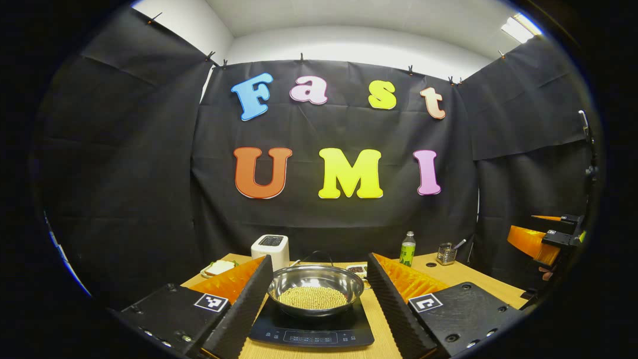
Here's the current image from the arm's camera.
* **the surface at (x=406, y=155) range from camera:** 38.2 in.
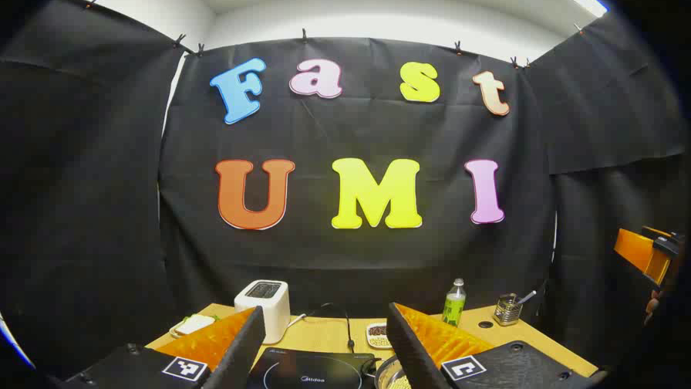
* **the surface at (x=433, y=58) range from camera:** 38.7 in.
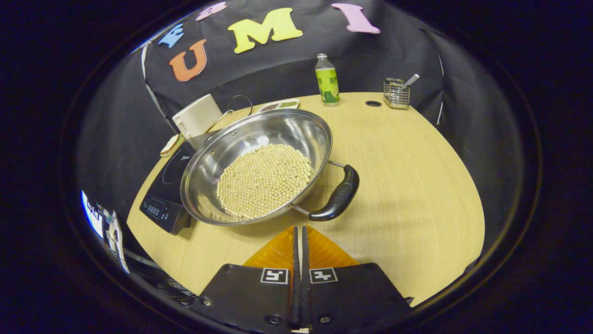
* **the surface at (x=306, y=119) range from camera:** 10.3 in.
